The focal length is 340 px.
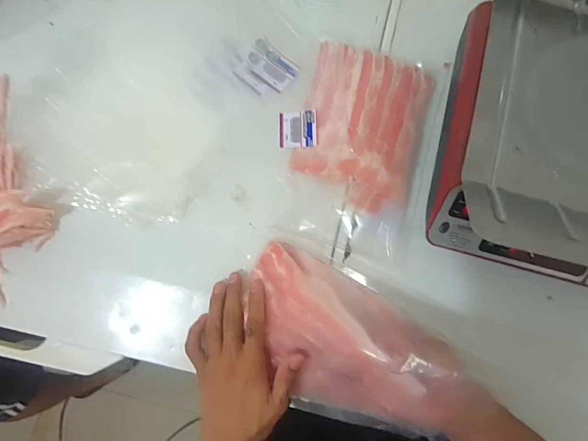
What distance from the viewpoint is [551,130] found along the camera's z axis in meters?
0.38

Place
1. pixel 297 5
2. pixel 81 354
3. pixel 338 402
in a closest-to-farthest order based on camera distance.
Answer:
pixel 338 402
pixel 81 354
pixel 297 5

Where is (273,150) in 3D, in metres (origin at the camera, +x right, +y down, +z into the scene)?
(-0.026, -0.091, 0.449)

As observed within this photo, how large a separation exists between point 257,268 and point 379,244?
15.7 cm

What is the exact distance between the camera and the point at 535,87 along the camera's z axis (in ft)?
1.27

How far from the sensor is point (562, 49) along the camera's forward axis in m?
0.40

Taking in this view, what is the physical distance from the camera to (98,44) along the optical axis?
460mm

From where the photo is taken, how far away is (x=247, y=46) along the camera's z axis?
0.47 m

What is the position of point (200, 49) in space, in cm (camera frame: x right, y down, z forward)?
(-12.7, -23.3, 46.8)

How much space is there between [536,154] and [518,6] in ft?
0.59

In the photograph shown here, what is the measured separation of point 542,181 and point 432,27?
28.9 cm

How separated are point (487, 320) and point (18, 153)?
62.7 centimetres

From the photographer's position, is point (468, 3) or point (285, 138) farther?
point (468, 3)

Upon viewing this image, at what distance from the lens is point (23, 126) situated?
1.394ft

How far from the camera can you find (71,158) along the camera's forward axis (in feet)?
1.41

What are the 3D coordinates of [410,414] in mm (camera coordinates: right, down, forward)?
(123, 202, 353)

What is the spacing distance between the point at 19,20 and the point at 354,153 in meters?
0.47

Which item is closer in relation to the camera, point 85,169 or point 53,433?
point 85,169

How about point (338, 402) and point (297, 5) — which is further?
point (297, 5)

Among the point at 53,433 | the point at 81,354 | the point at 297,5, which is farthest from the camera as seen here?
the point at 53,433

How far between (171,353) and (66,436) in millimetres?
1281

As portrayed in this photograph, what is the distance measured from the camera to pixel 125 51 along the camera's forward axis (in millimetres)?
462

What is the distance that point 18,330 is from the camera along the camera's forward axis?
16.65 inches
